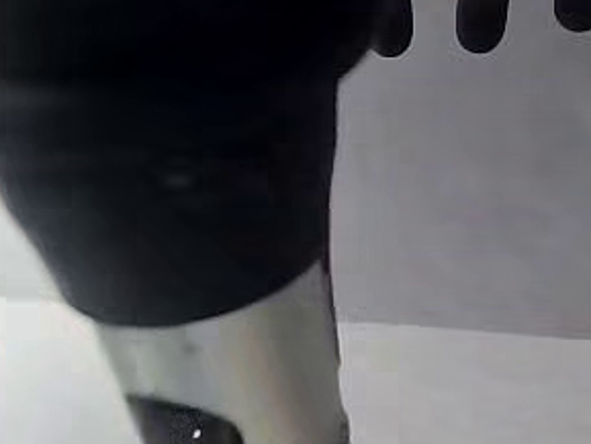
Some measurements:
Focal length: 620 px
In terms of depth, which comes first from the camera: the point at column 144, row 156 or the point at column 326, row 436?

The point at column 144, row 156

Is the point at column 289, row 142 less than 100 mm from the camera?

Yes

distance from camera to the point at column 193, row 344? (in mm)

70 mm

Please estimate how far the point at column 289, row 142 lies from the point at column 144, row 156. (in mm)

13 mm

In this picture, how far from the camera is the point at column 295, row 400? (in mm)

73 mm

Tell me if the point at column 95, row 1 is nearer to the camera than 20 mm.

No

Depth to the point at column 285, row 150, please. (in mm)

59 mm

